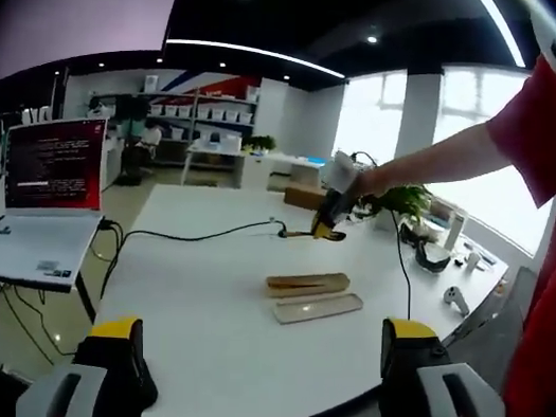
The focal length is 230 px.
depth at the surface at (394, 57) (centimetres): 285.6
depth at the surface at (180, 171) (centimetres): 485.8
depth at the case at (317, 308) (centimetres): 47.9
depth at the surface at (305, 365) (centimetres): 32.4
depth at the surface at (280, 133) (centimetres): 616.6
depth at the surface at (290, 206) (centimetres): 117.4
